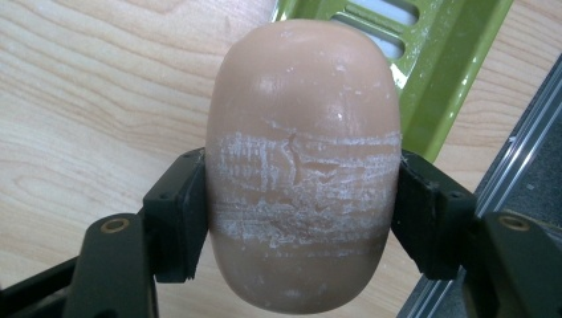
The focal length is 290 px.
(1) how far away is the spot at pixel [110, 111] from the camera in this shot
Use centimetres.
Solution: 15.7
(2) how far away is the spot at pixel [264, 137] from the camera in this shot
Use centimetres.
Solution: 6.9
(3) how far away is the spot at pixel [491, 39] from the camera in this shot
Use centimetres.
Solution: 11.9
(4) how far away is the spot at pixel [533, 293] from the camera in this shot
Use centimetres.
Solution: 4.8
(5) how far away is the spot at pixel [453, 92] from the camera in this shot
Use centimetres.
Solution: 12.6
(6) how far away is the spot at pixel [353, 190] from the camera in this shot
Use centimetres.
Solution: 7.3
